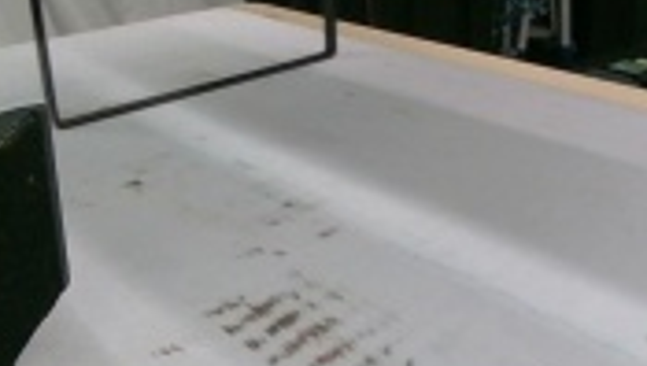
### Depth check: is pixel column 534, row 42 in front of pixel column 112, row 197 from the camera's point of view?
Nope

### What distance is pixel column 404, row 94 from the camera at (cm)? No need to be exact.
Around 48 cm

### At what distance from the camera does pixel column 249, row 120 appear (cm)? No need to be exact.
Around 45 cm

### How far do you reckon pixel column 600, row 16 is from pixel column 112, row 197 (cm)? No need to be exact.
Around 239 cm

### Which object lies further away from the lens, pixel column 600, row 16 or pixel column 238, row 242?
Pixel column 600, row 16

